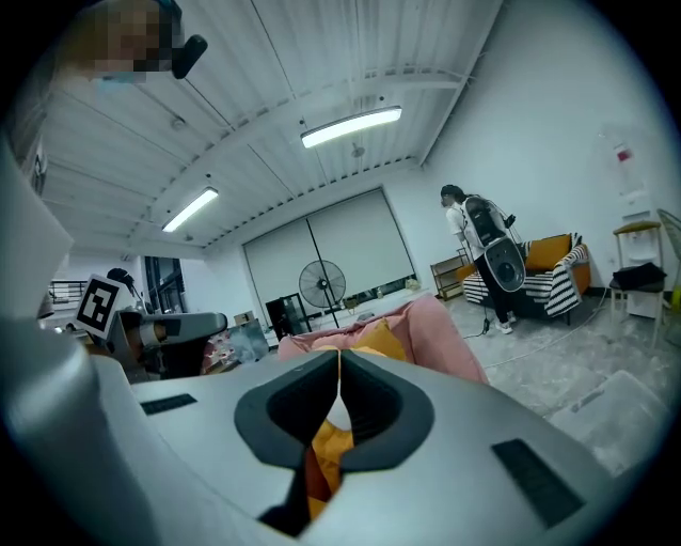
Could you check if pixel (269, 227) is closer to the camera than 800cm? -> yep
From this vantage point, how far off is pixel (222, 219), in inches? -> roughly 107.1in
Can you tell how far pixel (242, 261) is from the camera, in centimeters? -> roughly 334.4cm
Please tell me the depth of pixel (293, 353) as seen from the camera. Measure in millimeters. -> roughly 566mm
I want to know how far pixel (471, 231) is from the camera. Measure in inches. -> roughly 47.4in
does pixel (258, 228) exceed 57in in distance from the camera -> yep
